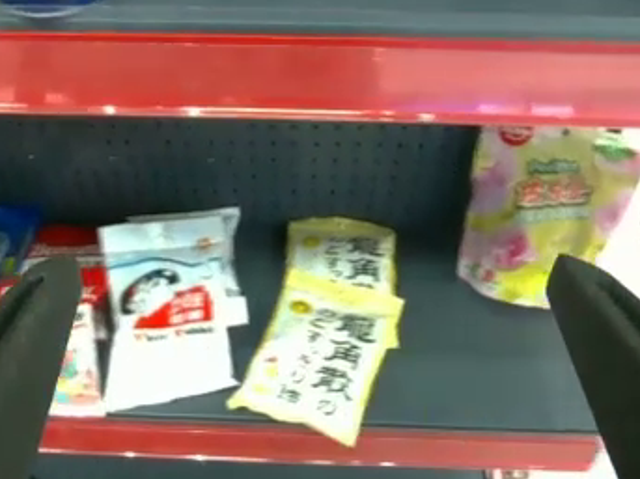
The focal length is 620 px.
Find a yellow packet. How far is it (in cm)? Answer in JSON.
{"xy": [331, 334], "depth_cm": 67.1}
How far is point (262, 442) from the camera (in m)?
0.635
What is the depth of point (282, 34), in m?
0.303
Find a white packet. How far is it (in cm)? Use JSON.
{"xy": [165, 256], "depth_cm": 70.9}
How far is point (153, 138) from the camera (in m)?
0.719
